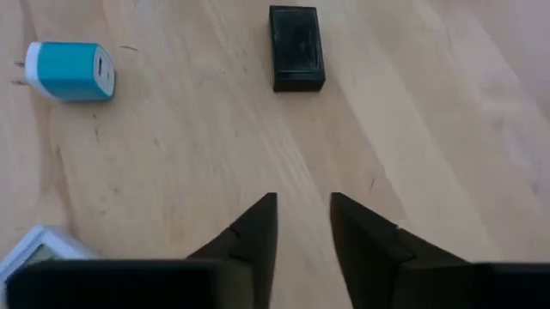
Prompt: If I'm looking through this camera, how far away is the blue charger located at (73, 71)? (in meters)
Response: 0.155 meters

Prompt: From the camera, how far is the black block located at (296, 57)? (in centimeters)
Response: 18.5 centimeters

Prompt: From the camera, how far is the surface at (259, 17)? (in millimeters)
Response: 212 millimeters

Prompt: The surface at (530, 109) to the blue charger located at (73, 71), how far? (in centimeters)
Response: 31.4 centimeters

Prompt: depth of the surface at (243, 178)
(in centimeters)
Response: 17.4 centimeters

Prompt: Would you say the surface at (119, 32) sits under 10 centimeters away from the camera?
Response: no

